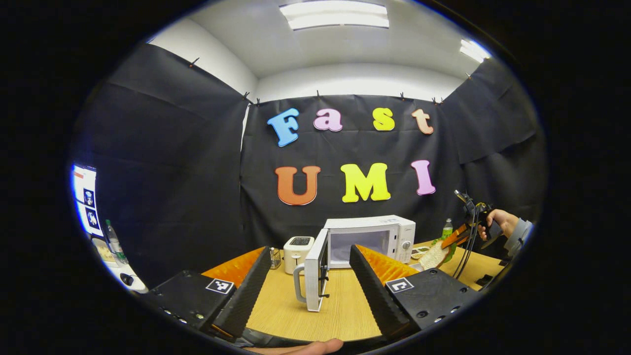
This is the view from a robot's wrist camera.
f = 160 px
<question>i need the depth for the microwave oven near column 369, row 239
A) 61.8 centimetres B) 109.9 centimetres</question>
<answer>A) 61.8 centimetres</answer>
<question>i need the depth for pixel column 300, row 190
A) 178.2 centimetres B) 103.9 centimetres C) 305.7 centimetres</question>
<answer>B) 103.9 centimetres</answer>
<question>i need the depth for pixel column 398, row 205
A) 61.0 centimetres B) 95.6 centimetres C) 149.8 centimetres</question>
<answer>B) 95.6 centimetres</answer>
